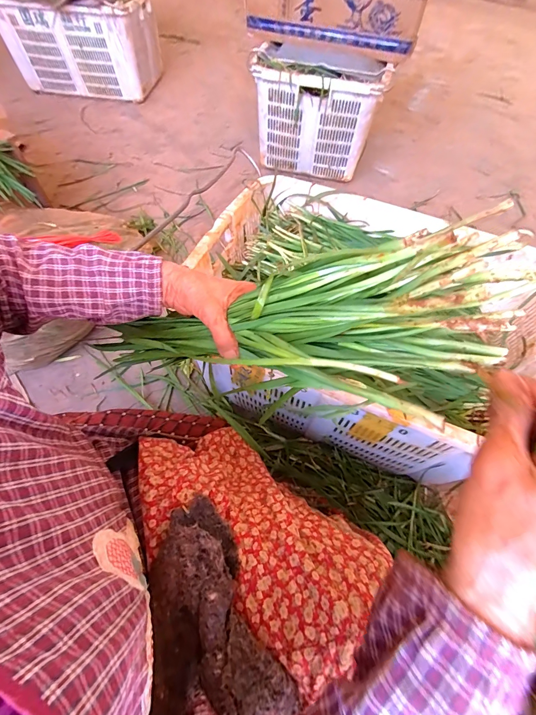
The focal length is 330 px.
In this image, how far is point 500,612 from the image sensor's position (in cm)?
14.8

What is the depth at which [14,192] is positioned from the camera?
38.58 inches

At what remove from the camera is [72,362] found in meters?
0.93

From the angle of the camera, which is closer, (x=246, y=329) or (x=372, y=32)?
(x=246, y=329)

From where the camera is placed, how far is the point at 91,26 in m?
1.49

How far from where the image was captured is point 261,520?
1.266ft

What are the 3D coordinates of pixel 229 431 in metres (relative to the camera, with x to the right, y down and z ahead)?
(-0.063, 0.120, 0.536)

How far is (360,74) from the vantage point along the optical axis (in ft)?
3.64

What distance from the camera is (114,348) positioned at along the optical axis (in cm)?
40.3

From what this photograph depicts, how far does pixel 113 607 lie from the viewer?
0.18 m

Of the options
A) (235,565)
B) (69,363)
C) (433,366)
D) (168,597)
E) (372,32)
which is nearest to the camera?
(433,366)

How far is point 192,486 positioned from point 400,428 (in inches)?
13.54

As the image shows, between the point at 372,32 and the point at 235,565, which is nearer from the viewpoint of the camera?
the point at 235,565

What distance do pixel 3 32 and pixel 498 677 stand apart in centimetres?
287.2

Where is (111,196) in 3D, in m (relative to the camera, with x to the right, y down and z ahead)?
(-0.652, -0.671, 1.361)

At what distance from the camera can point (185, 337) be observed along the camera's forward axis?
36.3cm

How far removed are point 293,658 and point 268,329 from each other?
0.30 meters

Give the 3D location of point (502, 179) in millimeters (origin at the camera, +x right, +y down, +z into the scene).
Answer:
(1154, -876, 1610)

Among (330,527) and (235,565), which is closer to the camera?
(235,565)

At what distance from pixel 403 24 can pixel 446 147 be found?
0.79 meters

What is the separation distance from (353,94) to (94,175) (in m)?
1.12

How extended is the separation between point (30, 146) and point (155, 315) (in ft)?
5.97

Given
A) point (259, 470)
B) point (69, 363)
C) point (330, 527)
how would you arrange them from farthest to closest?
point (69, 363), point (259, 470), point (330, 527)
